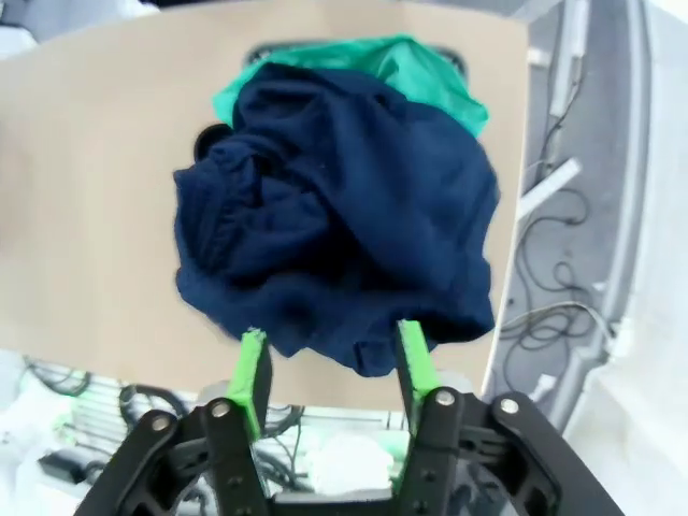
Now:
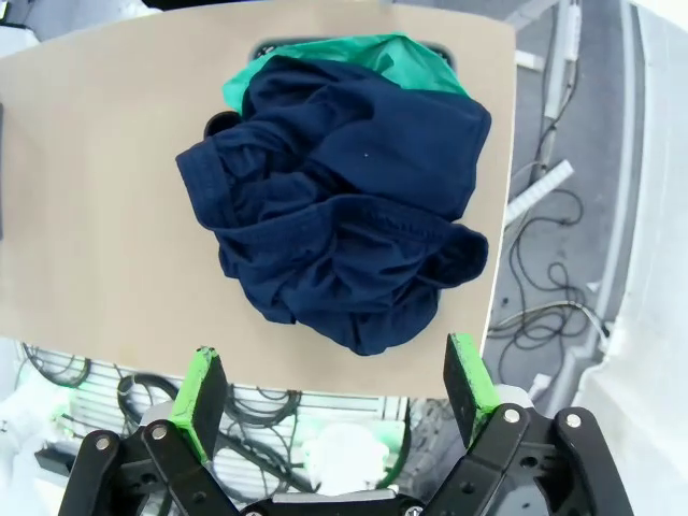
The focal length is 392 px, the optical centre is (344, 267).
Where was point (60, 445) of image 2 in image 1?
[64, 452]
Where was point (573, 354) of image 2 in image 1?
[578, 354]
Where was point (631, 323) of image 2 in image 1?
[637, 323]
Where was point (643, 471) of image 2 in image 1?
[648, 474]
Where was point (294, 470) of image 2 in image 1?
[297, 479]
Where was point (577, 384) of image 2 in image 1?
[582, 385]
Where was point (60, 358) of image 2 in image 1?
[60, 367]
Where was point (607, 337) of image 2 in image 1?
[613, 337]
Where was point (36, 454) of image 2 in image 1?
[39, 461]
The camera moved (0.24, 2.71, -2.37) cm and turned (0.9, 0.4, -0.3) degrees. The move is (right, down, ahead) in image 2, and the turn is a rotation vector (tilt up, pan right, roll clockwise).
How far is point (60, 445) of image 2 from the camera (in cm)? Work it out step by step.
Match in image 1: (64, 452)
Lens distortion: too large to triangulate
Estimated depth ~ 87.7 cm
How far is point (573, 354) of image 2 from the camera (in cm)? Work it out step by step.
Match in image 1: (578, 354)
Lens distortion: too large to triangulate
Estimated depth ~ 153.4 cm
